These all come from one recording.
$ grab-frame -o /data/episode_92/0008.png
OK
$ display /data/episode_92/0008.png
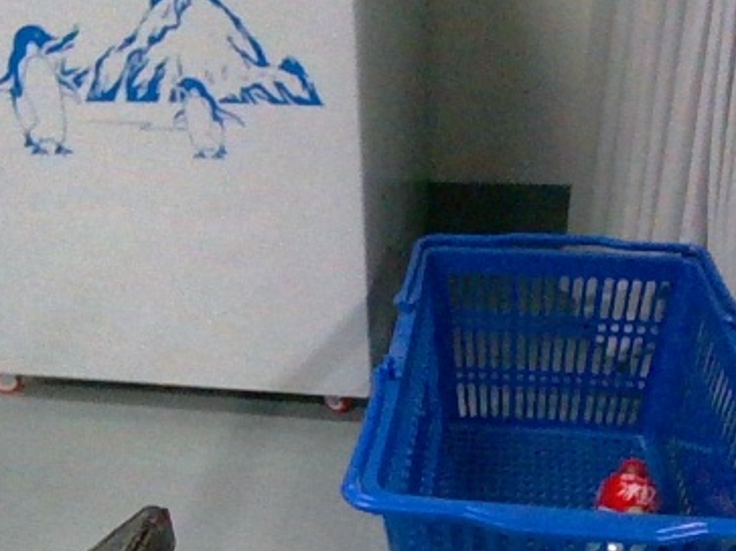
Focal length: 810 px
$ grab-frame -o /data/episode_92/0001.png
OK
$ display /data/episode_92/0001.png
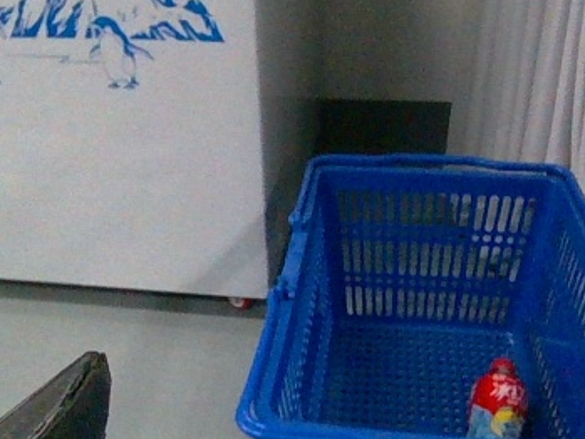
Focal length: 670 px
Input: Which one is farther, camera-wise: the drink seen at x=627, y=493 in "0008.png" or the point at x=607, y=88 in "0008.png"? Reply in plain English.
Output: The point at x=607, y=88 in "0008.png".
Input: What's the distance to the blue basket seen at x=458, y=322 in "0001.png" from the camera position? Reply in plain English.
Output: Roughly 0.841 m.
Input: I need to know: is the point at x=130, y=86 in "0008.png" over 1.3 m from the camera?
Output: No.
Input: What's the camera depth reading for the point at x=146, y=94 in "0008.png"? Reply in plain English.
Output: Depth: 0.816 m.
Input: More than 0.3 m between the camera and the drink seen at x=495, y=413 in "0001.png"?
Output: Yes.
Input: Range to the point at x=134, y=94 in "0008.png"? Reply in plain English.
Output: Maybe 0.818 m.
